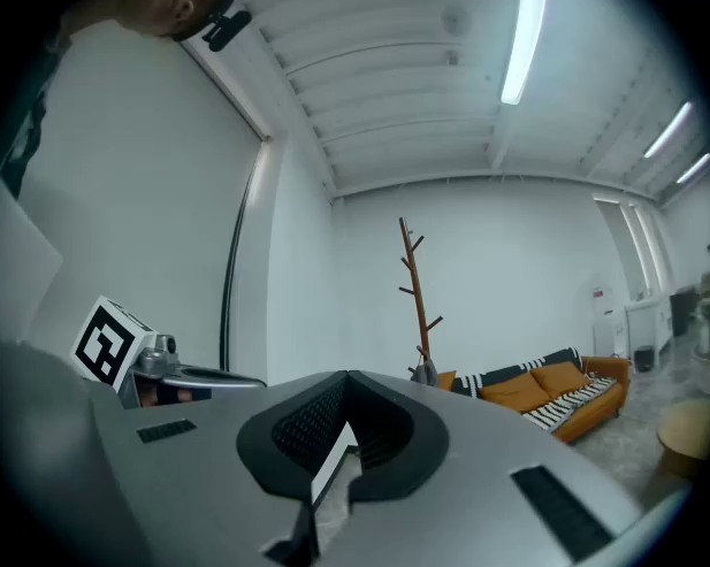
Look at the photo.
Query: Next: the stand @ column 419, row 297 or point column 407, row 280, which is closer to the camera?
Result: stand @ column 419, row 297
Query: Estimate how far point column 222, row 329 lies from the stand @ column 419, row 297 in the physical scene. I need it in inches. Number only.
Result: 35.7
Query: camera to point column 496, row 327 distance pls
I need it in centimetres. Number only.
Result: 123.5
